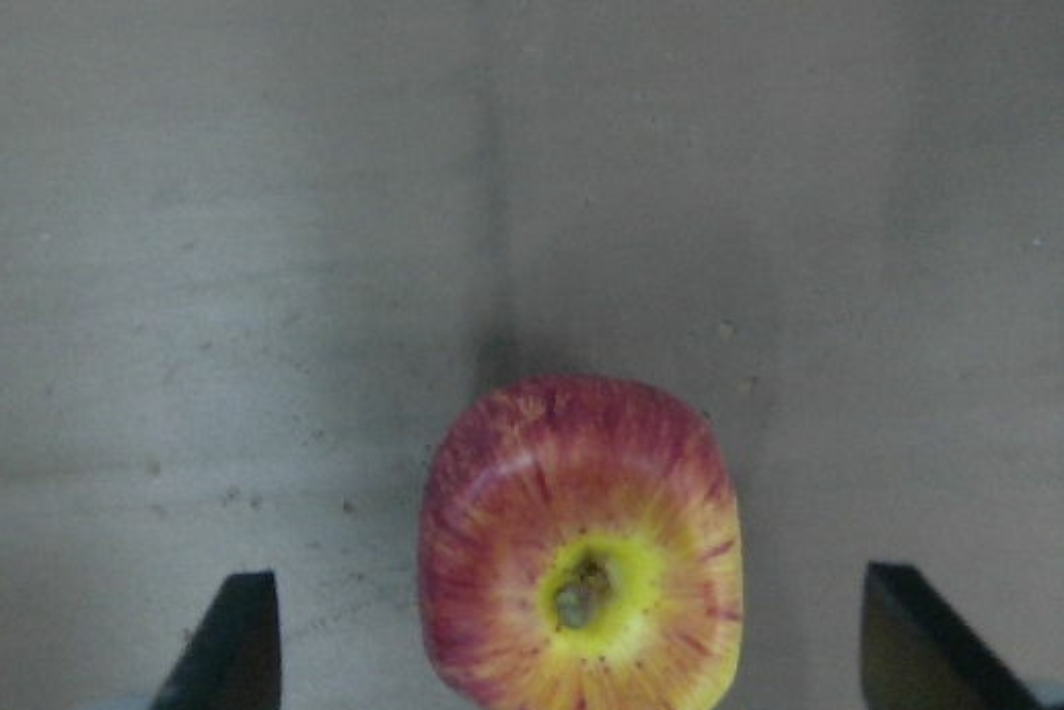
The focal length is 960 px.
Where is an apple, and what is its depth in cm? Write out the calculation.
Pixel: (579, 556)
Endpoints: (418, 558), (739, 558)
Size in the image = 739 - 418 = 321 px
True size ≈ 5.9 cm
Distance from the camera = focal length · true size / size in the image = 960 · 5.9 / 321 = 17.6 cm
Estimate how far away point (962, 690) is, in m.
0.113
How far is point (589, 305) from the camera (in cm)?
22.5
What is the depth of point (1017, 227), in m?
0.221
